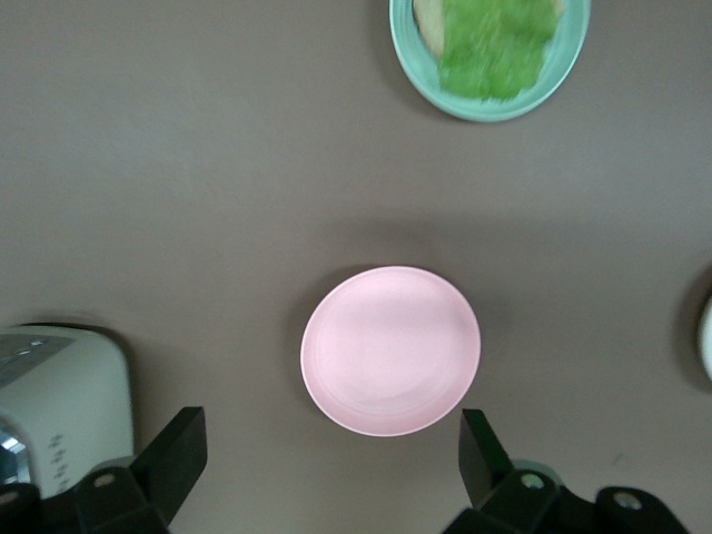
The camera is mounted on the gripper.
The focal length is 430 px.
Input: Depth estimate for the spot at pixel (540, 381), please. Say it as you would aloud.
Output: Fifty-three centimetres.
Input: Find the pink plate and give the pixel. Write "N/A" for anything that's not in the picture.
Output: (389, 349)
